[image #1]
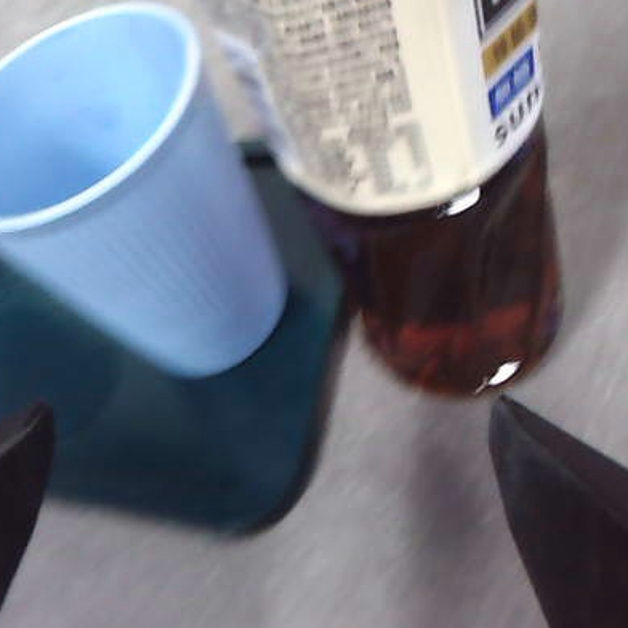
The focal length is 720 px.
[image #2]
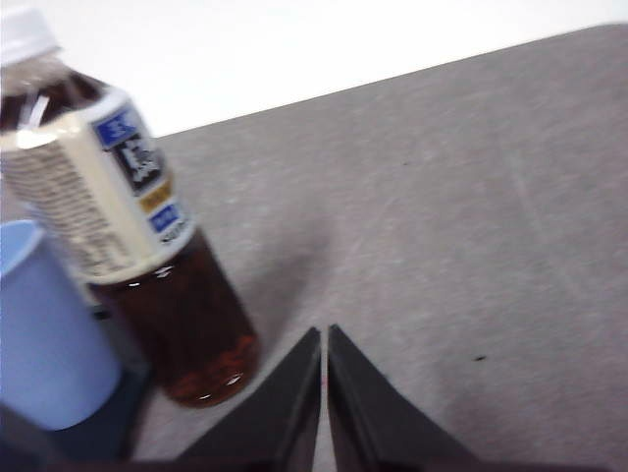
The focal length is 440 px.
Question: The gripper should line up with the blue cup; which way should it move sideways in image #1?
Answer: left

